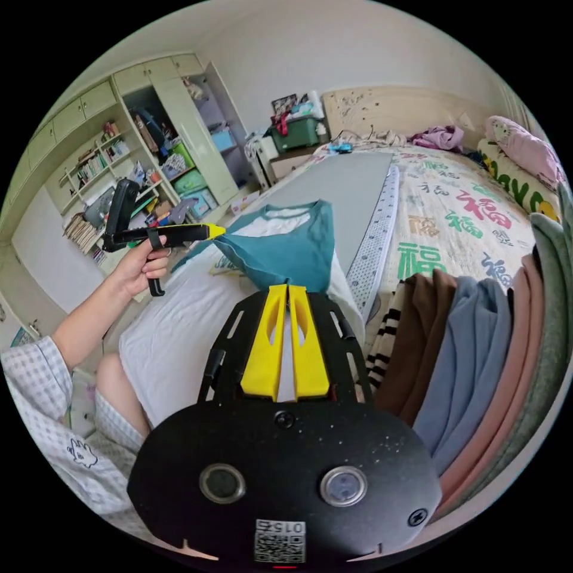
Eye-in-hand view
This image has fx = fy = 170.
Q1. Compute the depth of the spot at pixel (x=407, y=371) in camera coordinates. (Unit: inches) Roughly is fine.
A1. 6 in

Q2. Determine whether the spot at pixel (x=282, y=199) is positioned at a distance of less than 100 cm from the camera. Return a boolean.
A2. True

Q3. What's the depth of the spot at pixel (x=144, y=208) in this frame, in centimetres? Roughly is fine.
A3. 197 cm

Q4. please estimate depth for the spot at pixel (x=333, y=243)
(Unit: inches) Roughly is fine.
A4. 15 in

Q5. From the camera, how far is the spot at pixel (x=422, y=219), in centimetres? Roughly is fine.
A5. 37 cm

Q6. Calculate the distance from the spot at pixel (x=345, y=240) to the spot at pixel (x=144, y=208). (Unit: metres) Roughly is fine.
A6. 3.13 m

